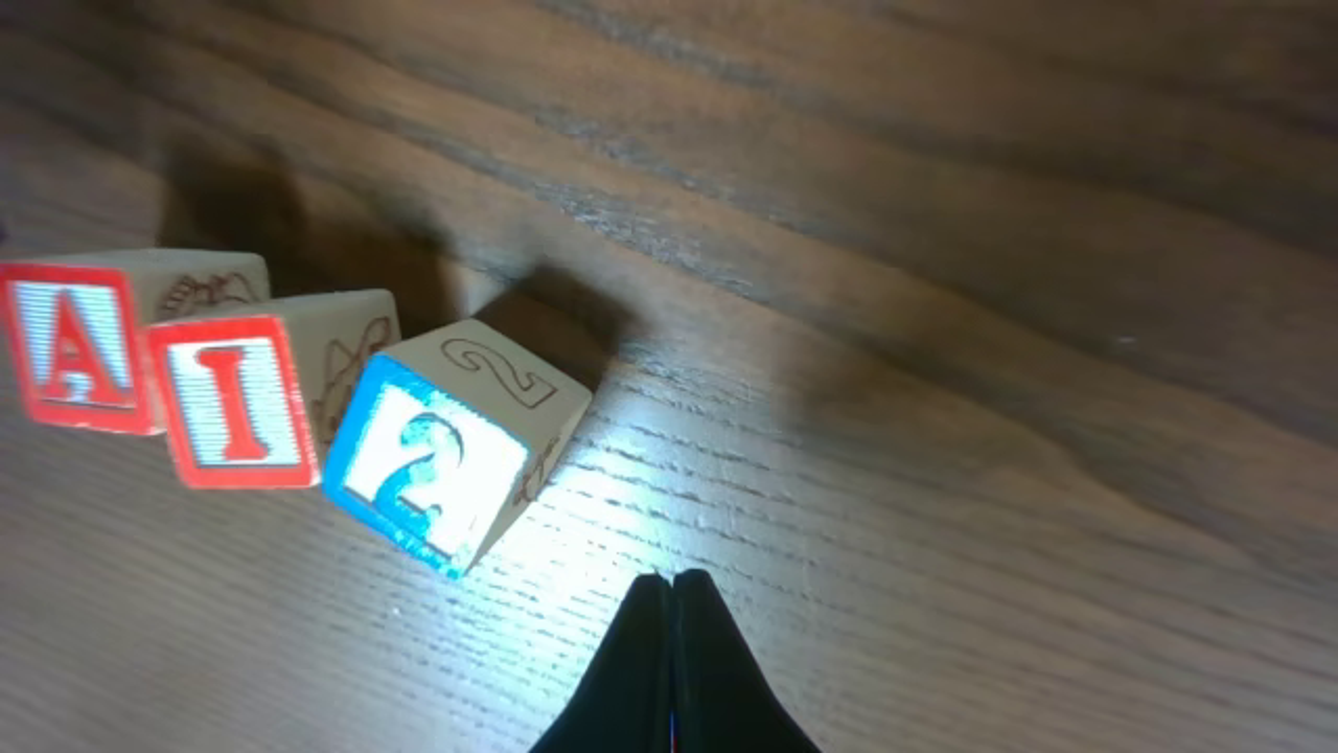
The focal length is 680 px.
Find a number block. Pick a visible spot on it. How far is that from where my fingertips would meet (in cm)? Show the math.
Where the fingertips would meet: at (661, 622), depth ~ 9.5 cm
Number block: at (463, 419), depth ~ 10.4 cm
Forward = object depth - fingertip depth = 10.4 - 9.5 = 0.9 cm
Right of the fingertips ~ -3.0 cm
Down from the fingertips ~ -2.8 cm
Distance = sqrt(forward**2 + right**2 + down**2) = sqrt(0.9**2 + (-3.0)**2 + (-2.8)**2) = 4.2 cm
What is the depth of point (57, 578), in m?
0.180
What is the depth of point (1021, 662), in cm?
12.5
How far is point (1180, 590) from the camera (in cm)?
11.6
